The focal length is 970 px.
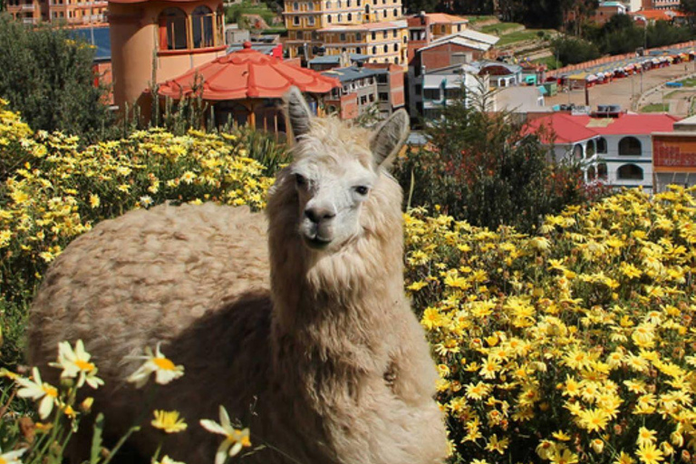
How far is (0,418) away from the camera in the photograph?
3.35 metres

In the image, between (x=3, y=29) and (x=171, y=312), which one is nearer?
(x=171, y=312)

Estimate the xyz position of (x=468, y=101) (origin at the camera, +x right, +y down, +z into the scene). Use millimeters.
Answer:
(1502, -1627, 12086)

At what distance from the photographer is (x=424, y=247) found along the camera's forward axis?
241 inches

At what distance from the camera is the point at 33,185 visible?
302 inches

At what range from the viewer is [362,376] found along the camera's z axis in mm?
3967

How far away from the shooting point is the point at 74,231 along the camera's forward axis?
261 inches

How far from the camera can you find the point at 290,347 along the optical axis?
402 centimetres

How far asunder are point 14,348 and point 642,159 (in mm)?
40336

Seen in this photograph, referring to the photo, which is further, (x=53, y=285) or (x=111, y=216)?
(x=111, y=216)

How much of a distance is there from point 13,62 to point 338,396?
962 cm

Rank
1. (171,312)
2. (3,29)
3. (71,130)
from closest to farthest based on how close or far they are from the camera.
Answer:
(171,312) < (71,130) < (3,29)

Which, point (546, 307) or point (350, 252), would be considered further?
point (546, 307)

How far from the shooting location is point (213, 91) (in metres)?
19.1

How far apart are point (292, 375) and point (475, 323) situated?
153cm

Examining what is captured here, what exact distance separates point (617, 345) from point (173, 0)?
2098 cm

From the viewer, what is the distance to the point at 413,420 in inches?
162

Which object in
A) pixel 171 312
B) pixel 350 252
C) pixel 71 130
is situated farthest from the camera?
pixel 71 130

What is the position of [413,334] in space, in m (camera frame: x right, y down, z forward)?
(0.29, 0.46, 4.29)

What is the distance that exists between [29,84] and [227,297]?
849 centimetres

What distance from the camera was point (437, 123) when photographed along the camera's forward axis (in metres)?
12.2

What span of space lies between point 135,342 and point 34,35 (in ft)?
31.3

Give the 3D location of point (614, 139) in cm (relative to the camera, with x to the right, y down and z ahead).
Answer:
(1262, -439, 4569)
